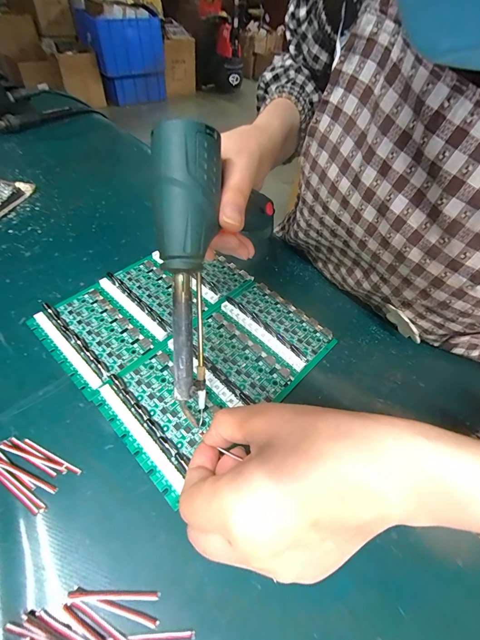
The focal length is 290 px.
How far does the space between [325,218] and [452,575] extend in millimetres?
245

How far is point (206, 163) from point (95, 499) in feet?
0.72

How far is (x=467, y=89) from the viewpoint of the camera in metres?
0.14

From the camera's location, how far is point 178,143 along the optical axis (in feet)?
0.56

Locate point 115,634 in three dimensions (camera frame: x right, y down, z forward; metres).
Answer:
(-0.064, 0.160, 0.150)

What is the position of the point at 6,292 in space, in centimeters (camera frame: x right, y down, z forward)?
(-22.7, -2.7, 28.5)

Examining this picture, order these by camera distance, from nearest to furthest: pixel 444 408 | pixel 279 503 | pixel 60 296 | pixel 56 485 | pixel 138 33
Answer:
1. pixel 279 503
2. pixel 56 485
3. pixel 444 408
4. pixel 60 296
5. pixel 138 33

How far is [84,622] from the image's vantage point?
0.498ft

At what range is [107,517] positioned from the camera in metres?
0.18

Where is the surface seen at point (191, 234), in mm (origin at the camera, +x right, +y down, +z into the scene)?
(-29, -51, 176)

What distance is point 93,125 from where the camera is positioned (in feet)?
1.72

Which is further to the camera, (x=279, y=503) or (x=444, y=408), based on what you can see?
(x=444, y=408)

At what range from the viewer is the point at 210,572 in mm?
168

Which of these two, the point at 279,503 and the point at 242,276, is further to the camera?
the point at 242,276

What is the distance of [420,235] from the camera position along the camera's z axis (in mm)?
180

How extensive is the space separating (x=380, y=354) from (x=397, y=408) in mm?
51

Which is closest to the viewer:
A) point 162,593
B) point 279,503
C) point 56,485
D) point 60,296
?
point 279,503

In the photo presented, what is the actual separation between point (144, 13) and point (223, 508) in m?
2.95

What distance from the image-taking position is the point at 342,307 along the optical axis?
0.30m

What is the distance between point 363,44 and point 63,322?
0.30 m

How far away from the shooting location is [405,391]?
0.24m

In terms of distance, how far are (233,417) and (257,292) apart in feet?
0.51

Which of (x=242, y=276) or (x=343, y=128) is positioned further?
(x=242, y=276)
